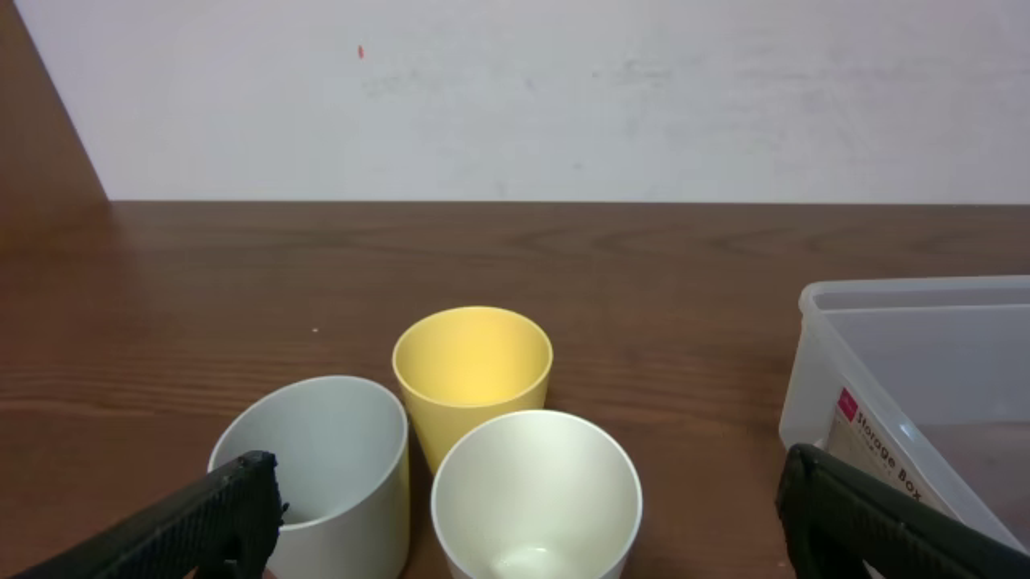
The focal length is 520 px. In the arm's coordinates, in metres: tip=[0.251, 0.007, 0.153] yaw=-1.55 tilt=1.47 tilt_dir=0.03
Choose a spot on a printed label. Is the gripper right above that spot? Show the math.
Printed label: at (863, 435)
Where the gripper would land: below the image
Gap right in the image: about 0.146 m
Gap up in the image: about 0.092 m
Image right, in the arm's axes = (cos(yaw), sin(yaw)) = (cos(-1.55), sin(-1.55)) = (0.021, -1.000)
Image up, in the arm's axes = (-sin(yaw), cos(yaw)) = (1.000, 0.021)
Move = gap right * image right + gap up * image up = 0.146 * (0.021, -1.000) + 0.092 * (1.000, 0.021) = (0.095, -0.144) m
New position = tip + move = (0.251, 0.007) + (0.095, -0.144) = (0.346, -0.137) m
Length of the move = sqrt(0.095^2 + (-0.144)^2) = 0.173 m
Lined up (within 0.02 m)? 0.173 >= 0.02, so no
